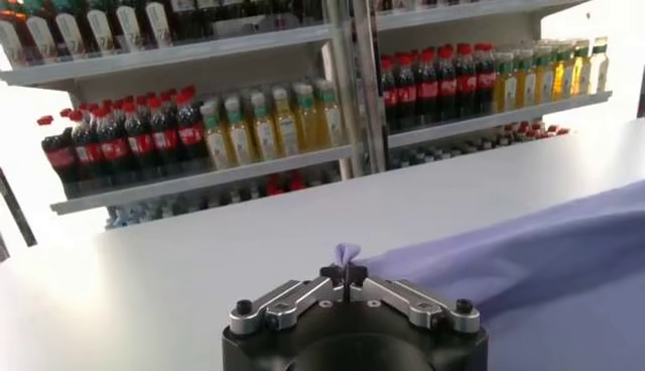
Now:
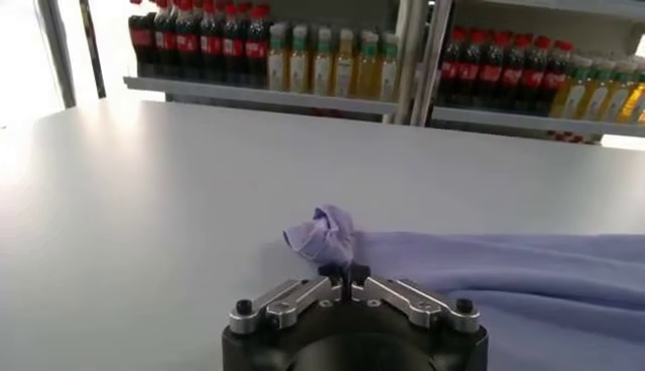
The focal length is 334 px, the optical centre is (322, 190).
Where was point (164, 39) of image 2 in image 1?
[88, 152]
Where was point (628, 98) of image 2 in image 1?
[554, 76]
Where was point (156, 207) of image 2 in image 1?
out of view
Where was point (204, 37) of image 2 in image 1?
[131, 138]
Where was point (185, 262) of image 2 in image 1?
out of view
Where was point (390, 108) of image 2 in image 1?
[345, 151]
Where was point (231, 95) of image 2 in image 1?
[177, 187]
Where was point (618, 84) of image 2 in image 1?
[542, 67]
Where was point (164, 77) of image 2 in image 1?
[98, 191]
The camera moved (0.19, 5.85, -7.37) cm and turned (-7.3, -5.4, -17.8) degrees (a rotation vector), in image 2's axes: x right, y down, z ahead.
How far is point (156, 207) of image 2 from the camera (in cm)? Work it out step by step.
In image 1: out of view, so can't triangulate
Depth ~ 29.4 cm
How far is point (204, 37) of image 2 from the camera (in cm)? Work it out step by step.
In image 1: (131, 138)
Lens distortion: small
Corrected for the turn = (131, 138) rotated by (7.3, 5.4, 17.8) degrees = (195, 46)
Disparity in x = 195 - 204 = -9 px, too small to triangulate
Depth ~ 101.3 cm
